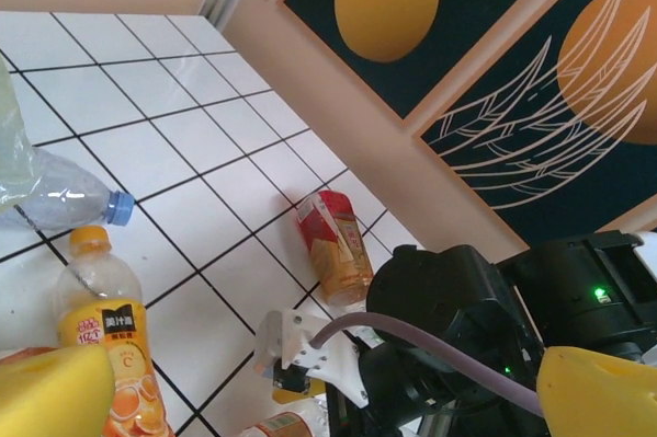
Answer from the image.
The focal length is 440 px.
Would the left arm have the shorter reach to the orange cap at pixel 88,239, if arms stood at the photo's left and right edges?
yes
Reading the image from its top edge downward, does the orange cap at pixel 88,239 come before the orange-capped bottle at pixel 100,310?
yes
